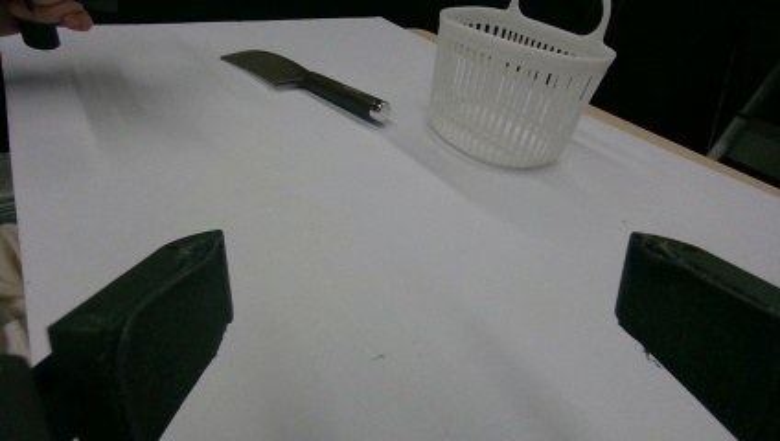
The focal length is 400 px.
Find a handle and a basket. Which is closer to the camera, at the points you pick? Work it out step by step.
Handle: pixel (354, 100), depth ~ 36.1 cm
Basket: pixel (521, 68), depth ~ 27.6 cm
Comparison: 27.6 < 36.1
Closer: basket
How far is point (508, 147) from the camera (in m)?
0.316
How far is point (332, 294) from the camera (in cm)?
20.3
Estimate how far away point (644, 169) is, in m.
0.356
